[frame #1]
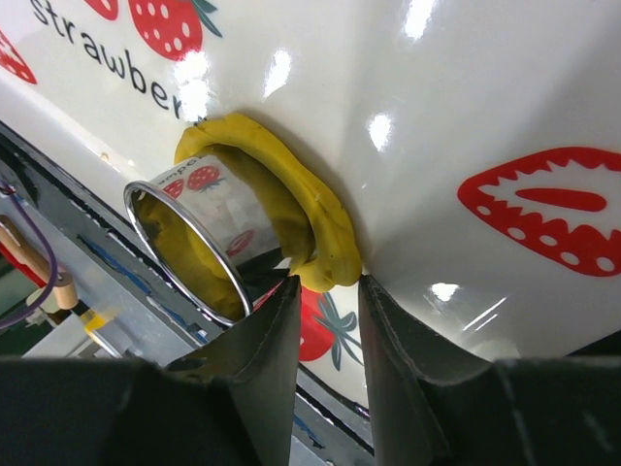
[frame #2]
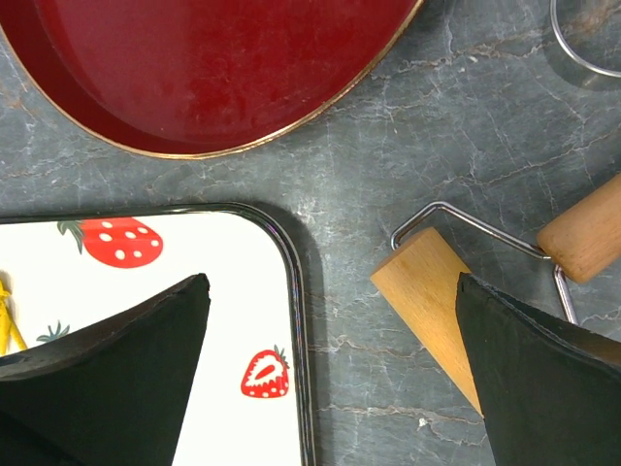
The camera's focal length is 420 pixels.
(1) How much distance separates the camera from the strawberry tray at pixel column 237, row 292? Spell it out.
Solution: twenty-six centimetres
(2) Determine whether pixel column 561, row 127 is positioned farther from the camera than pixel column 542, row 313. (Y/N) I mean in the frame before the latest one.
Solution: N
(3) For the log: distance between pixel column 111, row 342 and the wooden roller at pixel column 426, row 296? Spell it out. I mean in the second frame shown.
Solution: thirteen centimetres
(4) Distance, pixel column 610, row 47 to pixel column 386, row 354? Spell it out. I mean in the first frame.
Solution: six centimetres
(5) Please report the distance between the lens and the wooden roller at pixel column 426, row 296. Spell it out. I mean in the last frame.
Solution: eighteen centimetres
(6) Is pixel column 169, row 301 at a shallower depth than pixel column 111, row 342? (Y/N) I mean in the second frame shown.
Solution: N
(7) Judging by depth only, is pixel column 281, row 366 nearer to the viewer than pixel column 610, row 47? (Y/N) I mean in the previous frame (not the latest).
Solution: N
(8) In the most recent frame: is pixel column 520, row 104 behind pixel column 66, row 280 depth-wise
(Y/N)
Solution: N
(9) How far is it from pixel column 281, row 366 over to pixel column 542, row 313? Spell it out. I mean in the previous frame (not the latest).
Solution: seven centimetres
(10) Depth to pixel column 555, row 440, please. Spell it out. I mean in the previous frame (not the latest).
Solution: three centimetres
